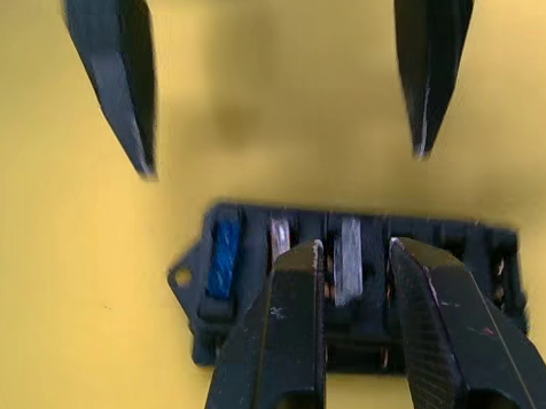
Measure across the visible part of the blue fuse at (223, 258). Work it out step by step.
Actual span ≈ 2.3 cm
Endpoints: (217, 297), (230, 221)
Span in pixels = sqrt((230 - 217)^2 + (297 - 221)^2) = 77 px
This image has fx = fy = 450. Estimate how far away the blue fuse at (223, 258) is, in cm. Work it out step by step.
Distance from the camera = focal length * actual span / span in pixels = 450 * 2.3 / 77 = 13.4 cm
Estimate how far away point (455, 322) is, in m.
0.066
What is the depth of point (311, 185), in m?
0.160
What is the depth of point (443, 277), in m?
0.074
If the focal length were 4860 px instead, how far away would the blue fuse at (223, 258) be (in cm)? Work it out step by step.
Distance from the camera = focal length * actual span / span in pixels = 4860 * 2.3 / 77 = 145.2 cm
